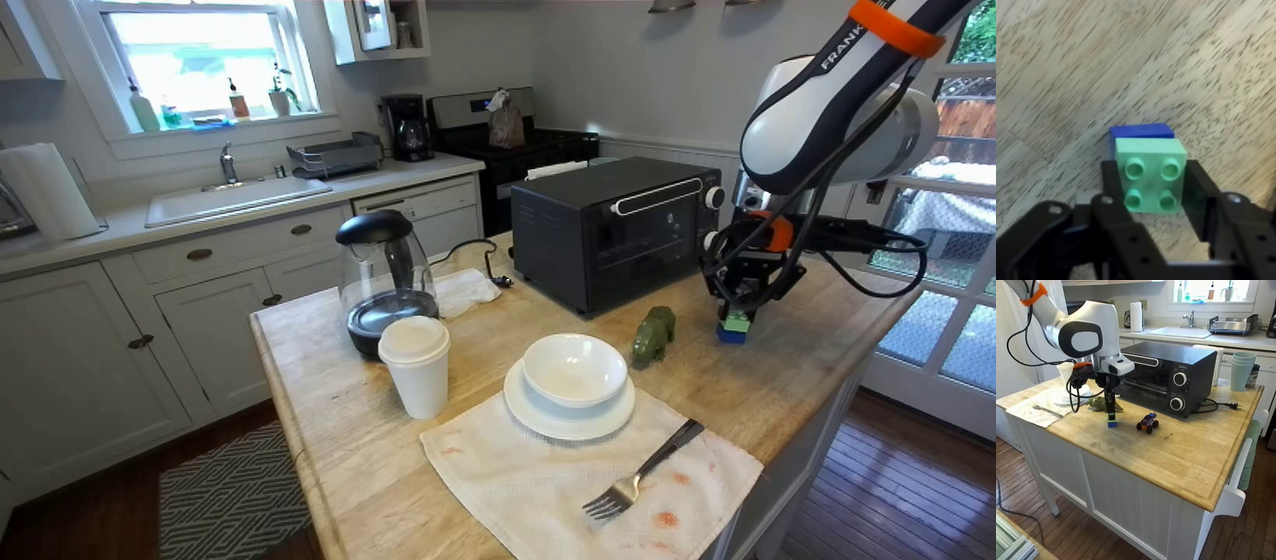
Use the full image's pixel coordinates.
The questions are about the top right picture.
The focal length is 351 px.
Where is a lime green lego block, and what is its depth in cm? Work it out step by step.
Location: (1154, 184)
Endpoints: (1149, 211), (1151, 138)
Size in the image = √((1151 - 1149)² + (211 - 138)²) = 73 px
Actual size ≈ 3.5 cm
Distance from the camera = focal length × actual size / size in the image = 351 × 3.5 / 73 = 16.8 cm
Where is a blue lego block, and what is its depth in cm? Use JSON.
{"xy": [1142, 130], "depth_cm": 18.4}
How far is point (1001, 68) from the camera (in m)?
0.18
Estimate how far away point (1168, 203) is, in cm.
16.4
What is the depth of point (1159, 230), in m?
0.22
